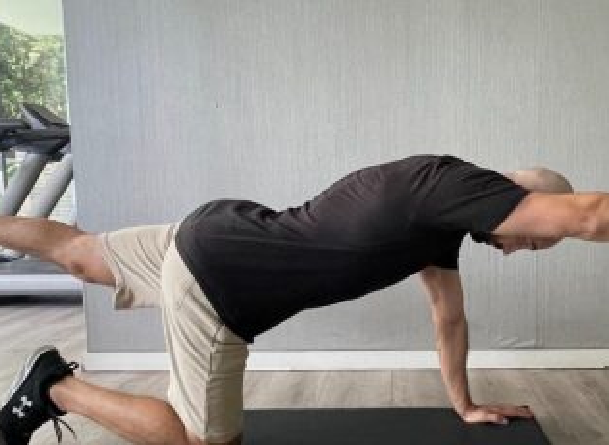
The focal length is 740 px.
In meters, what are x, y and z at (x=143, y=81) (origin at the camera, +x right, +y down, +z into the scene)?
(-0.64, -0.56, 3.16)

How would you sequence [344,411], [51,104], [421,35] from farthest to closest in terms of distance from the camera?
[51,104]
[421,35]
[344,411]

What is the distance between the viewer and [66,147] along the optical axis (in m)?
4.92

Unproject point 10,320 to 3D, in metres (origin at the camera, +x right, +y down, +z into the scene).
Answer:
(-1.69, 0.58, 4.49)

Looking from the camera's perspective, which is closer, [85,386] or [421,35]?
[85,386]

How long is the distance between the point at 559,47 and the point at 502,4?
11.3 inches

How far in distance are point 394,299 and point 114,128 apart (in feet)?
4.42

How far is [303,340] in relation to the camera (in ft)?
10.3

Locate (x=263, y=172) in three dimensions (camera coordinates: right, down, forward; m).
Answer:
(-0.16, -0.20, 3.11)

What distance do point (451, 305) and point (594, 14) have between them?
154cm

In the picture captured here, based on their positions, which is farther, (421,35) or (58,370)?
(421,35)

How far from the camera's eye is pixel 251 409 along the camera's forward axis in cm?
256

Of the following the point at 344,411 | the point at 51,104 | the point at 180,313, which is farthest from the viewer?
the point at 51,104

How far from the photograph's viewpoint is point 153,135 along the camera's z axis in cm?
316

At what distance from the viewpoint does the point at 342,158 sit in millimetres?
3073

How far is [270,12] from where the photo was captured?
3083 millimetres

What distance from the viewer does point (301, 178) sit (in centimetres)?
309

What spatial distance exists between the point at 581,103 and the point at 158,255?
73.1 inches

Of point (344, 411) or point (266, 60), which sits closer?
point (344, 411)

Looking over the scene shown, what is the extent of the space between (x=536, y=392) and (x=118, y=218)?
1824mm

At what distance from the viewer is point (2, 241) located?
226 cm

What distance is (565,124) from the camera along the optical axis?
297 cm

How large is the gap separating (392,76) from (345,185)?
4.60ft
